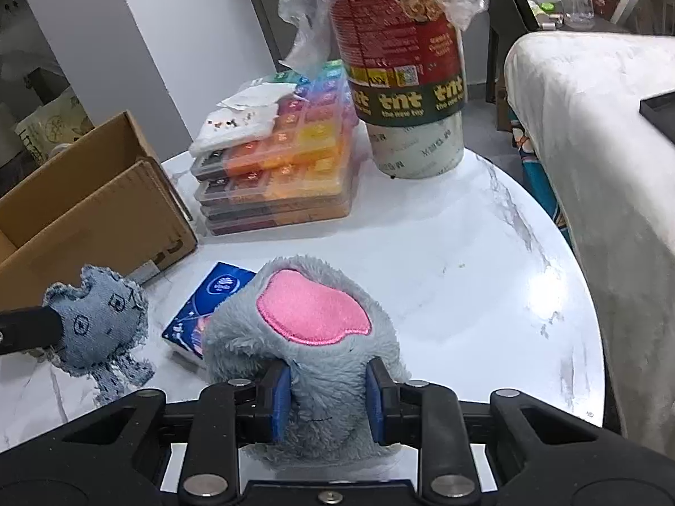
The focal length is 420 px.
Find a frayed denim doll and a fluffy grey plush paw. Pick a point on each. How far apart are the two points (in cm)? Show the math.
Frayed denim doll: at (104, 325), depth ≈ 19.2 cm
Fluffy grey plush paw: at (313, 342), depth ≈ 13.6 cm
Gap in the image plane ≈ 11.0 cm
Depth gap = 19.2 − 13.6 = 5.6 cm
Straight-line distance = √(gap in the image plane² + depth gap²) = √(11.0² + 5.6²) = 12.3 cm
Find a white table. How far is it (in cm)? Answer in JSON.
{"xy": [477, 274], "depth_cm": 27.0}
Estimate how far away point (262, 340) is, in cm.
13.7
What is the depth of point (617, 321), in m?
0.656
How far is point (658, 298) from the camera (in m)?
0.536
